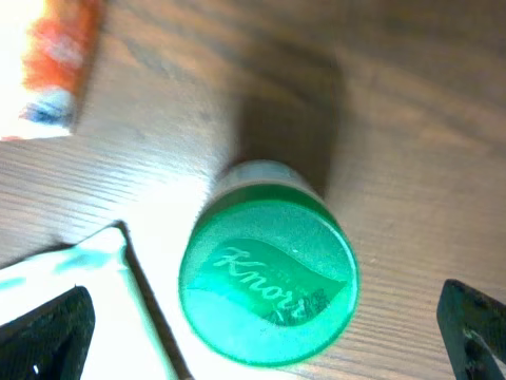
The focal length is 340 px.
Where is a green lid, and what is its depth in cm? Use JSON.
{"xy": [268, 283], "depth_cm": 12.2}
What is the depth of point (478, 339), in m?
0.075
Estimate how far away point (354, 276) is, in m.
0.123
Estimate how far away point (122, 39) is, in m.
0.181
